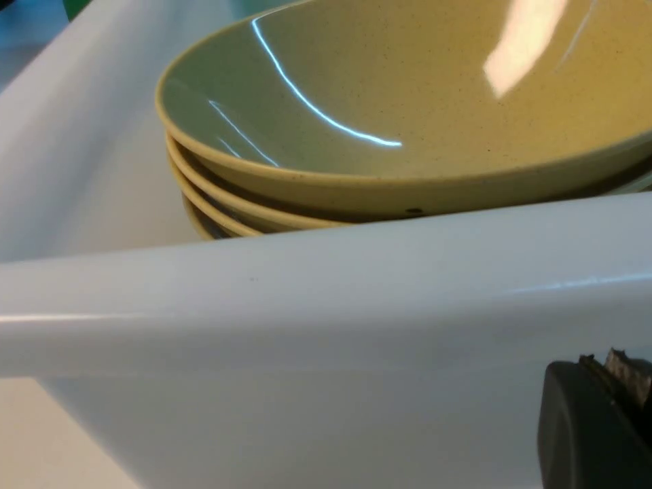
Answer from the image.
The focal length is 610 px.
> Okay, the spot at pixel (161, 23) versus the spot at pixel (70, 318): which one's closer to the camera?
The spot at pixel (70, 318).
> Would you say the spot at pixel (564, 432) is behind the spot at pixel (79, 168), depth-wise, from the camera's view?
No.
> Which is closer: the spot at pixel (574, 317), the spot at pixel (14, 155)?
The spot at pixel (574, 317).
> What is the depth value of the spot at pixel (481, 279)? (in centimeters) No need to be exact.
10 cm.
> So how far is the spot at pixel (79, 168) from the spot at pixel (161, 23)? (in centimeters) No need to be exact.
17 cm.
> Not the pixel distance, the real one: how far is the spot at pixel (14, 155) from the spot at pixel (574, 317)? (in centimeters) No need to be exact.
18 cm.
